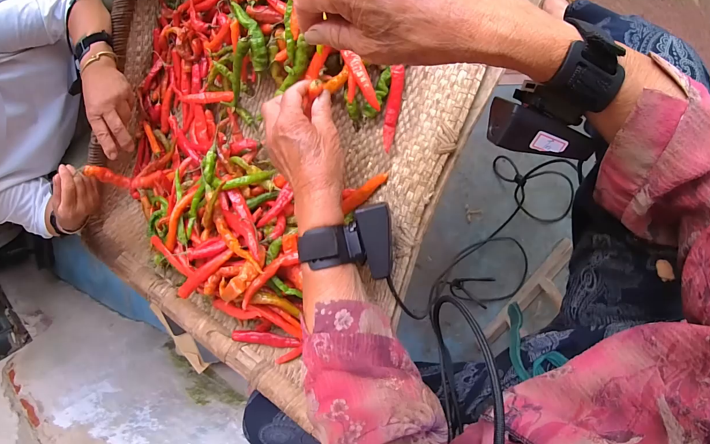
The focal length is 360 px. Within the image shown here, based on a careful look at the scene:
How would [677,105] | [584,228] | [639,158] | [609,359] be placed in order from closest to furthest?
[677,105], [639,158], [609,359], [584,228]

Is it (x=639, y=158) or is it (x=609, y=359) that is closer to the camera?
(x=639, y=158)

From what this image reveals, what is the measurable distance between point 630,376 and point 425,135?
286mm

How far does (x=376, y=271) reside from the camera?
1.095 ft

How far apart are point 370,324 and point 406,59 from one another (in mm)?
223

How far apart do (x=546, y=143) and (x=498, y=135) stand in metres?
0.032

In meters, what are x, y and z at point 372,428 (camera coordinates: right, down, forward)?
(0.010, 0.156, 0.235)

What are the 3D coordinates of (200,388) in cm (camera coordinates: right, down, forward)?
(-51.0, 51.7, 96.7)

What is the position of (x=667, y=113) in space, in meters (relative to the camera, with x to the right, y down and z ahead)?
(0.167, -0.065, 0.131)

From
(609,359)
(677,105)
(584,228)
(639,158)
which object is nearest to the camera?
(677,105)

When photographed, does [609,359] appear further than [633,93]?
Yes

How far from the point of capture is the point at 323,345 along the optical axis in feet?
0.939

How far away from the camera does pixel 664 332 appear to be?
14.9 centimetres

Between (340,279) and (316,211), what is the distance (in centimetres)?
6.4

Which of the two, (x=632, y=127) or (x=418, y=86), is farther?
(x=418, y=86)

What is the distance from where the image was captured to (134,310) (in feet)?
4.448

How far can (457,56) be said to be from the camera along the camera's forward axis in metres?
0.164

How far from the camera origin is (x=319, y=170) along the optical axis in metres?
0.317

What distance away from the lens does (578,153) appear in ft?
0.634

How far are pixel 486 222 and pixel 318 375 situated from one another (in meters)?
0.507

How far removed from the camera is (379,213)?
12.89 inches

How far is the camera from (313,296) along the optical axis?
1.013ft

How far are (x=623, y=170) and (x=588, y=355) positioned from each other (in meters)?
0.144
